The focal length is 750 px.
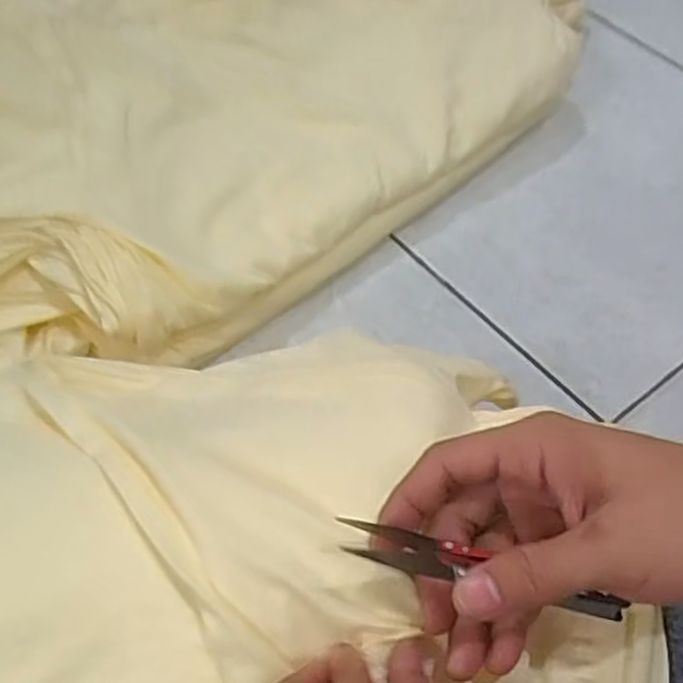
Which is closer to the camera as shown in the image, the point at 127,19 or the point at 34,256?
the point at 34,256

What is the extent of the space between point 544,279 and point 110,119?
0.388 m

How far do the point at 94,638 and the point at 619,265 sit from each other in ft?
1.870

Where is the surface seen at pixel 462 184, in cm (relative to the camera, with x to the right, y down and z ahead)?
(11.1, -14.0, 71.9)

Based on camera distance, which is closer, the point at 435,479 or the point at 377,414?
the point at 435,479

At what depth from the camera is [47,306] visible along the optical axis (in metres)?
0.597

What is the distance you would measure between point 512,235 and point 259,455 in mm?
456

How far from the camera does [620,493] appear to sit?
0.250 m

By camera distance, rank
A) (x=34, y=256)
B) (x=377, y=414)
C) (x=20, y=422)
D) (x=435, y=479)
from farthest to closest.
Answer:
1. (x=34, y=256)
2. (x=20, y=422)
3. (x=377, y=414)
4. (x=435, y=479)

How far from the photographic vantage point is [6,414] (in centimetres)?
40.6

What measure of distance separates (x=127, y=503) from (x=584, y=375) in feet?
1.387

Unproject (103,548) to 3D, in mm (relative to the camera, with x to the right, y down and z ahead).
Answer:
(-103, 90, 314)

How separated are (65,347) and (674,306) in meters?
0.517

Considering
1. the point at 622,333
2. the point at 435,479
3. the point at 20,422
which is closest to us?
the point at 435,479

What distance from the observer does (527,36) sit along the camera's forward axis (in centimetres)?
75.7

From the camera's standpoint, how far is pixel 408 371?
348mm

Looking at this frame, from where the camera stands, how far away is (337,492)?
0.311 m

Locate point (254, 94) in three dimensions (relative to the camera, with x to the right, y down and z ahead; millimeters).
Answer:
(-73, -204, 669)

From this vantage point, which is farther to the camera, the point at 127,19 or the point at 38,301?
the point at 127,19

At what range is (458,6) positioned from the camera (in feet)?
2.460

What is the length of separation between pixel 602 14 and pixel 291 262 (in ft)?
1.826

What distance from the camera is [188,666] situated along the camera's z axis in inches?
11.36

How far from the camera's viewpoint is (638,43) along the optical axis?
0.906 metres
